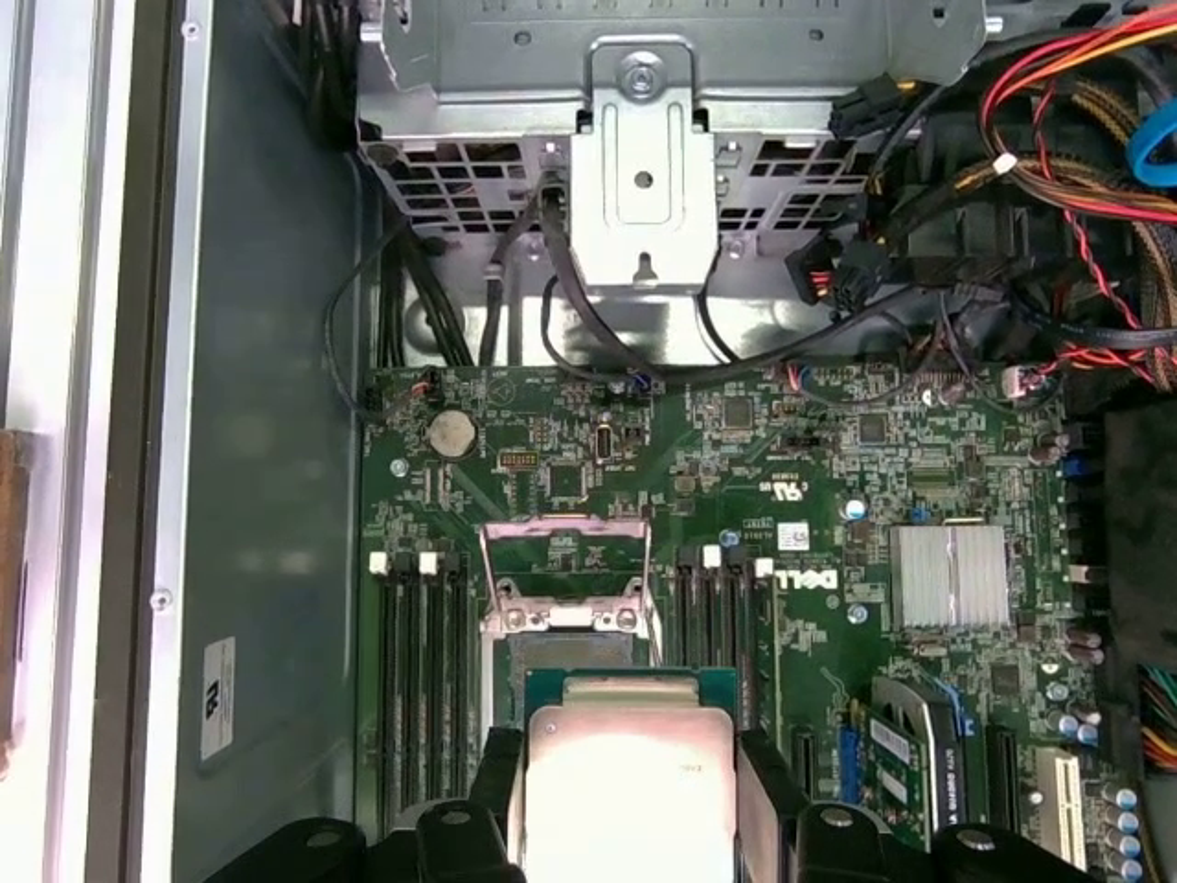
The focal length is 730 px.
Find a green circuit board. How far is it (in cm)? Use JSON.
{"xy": [745, 470], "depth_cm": 31.3}
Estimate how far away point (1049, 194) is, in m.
0.213
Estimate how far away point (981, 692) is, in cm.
30.2
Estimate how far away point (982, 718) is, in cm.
30.1
